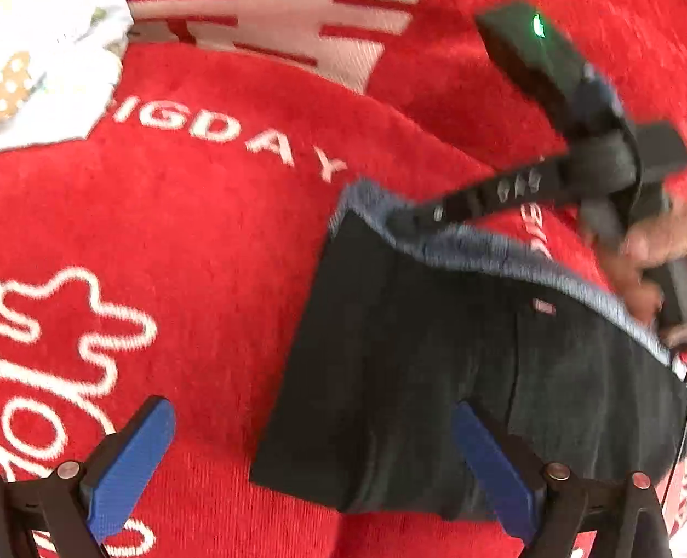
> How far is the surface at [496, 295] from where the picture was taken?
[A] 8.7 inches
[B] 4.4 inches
A
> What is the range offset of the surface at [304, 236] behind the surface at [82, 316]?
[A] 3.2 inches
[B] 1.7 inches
A
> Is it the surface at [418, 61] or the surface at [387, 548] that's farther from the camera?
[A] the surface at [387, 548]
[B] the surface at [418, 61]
B
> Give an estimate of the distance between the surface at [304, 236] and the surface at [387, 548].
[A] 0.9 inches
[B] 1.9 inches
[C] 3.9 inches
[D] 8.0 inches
D
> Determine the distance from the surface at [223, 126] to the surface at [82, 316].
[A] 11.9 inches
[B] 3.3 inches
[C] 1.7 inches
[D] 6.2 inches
D
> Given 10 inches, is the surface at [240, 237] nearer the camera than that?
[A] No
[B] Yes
B
